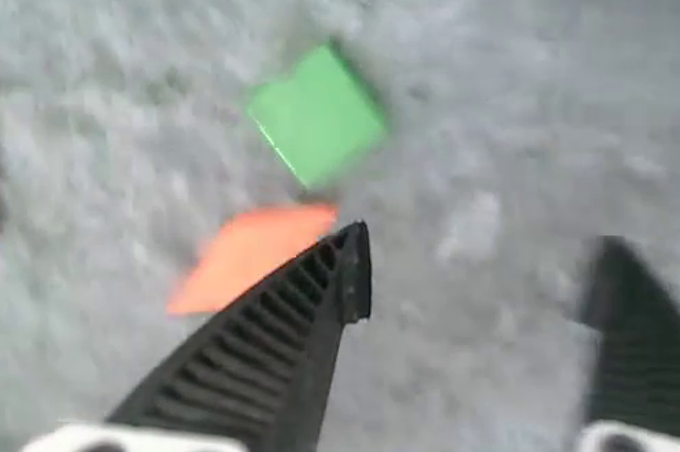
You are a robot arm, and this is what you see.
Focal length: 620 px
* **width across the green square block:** 37 mm
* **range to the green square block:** 201 mm
